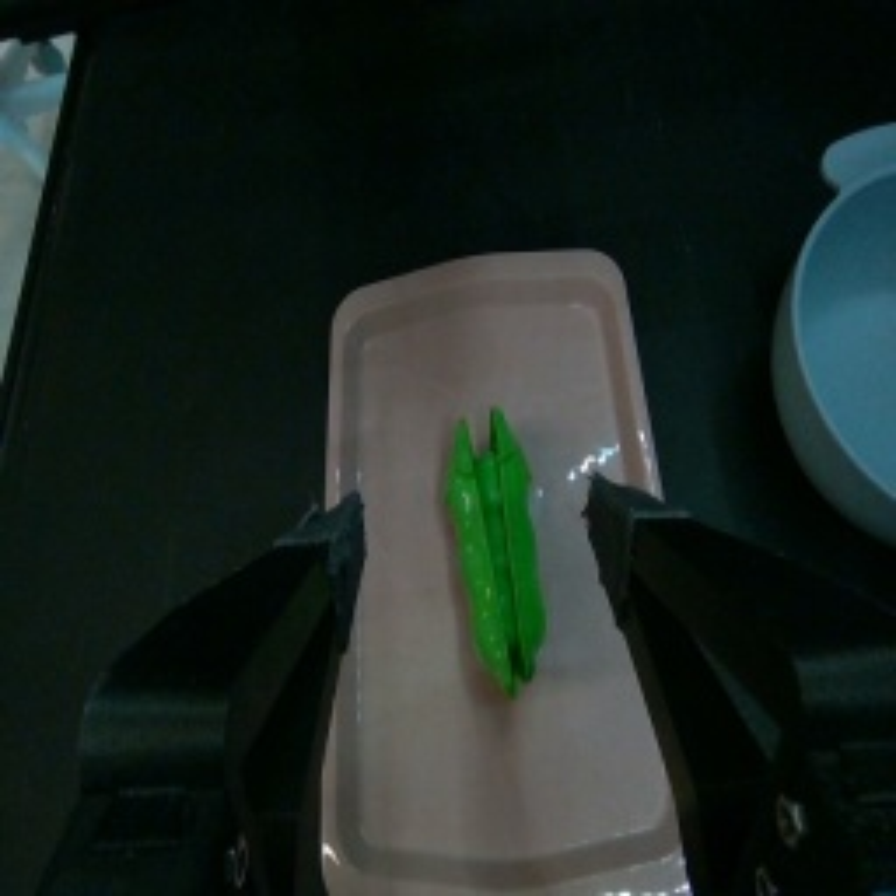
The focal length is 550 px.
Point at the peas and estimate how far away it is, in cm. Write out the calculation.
Position in the image: (498, 537)
Opposite edges: (461, 555), (538, 547)
Span in pixels = √((538 − 461)² + (555 − 547)²) = 77 px
Actual span ≈ 3.1 cm
Depth = focal length × actual span ÷ span in pixels = 550 × 3.1 ÷ 77 = 22.1 cm
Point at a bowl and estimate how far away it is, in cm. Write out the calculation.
Position in the image: (845, 351)
Opposite edges: (833, 145), (833, 505)
Span in pixels = 505 − 145 = 360 px
Actual span ≈ 16.6 cm
Depth = focal length × actual span ÷ span in pixels = 550 × 16.6 ÷ 360 = 25.4 cm
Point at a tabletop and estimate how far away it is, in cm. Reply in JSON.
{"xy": [208, 211], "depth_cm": 31.9}
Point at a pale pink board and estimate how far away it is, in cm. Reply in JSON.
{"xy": [386, 754], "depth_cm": 21.8}
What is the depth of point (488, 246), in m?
0.289
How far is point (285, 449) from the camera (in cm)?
26.3
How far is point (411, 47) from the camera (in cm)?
34.9
